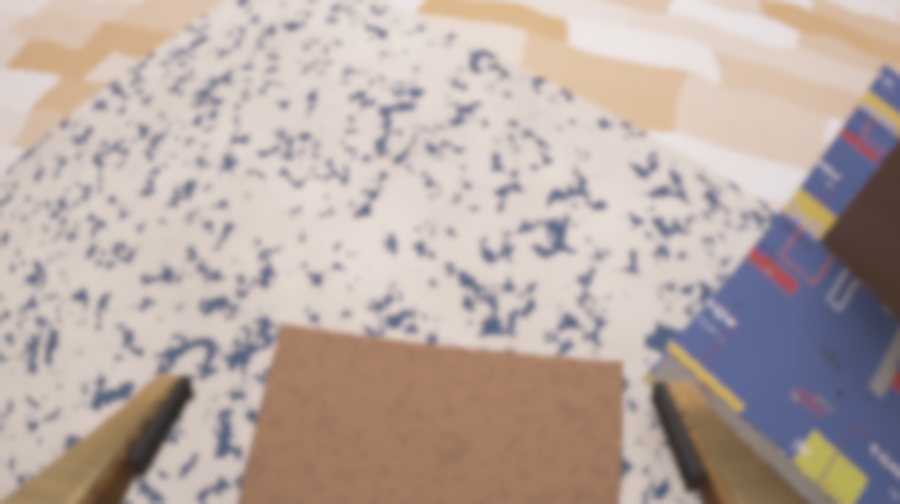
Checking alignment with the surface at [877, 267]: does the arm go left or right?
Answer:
It's right for the surface at [877, 267].
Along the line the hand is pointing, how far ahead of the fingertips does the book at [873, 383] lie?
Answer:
The book at [873, 383]: 3.5 cm.
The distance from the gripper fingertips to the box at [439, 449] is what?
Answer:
1.3 cm from the fingertips.
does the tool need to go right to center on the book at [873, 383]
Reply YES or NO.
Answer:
YES.
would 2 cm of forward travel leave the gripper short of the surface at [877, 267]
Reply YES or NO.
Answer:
YES.
